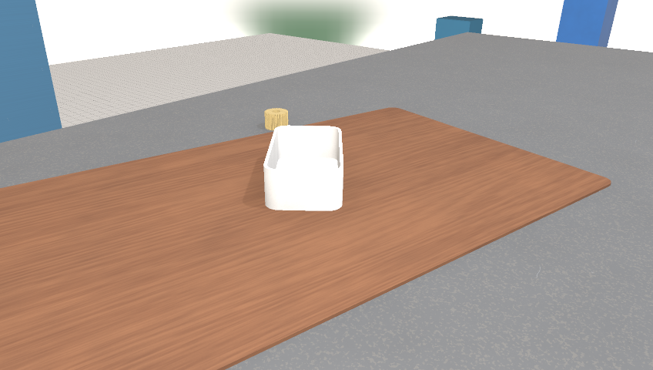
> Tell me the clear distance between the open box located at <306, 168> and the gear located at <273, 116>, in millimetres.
94
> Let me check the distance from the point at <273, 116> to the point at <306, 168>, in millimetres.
131
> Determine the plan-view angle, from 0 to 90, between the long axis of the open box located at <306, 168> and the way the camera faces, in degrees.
0
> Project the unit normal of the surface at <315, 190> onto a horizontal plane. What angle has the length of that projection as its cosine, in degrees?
0
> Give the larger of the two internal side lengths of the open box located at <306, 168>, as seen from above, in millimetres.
107
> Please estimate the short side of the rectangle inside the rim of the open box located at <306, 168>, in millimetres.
58
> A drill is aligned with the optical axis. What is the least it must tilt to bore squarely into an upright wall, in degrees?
25
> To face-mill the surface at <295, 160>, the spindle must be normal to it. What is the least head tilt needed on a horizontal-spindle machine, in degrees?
89
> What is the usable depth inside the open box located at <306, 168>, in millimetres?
32
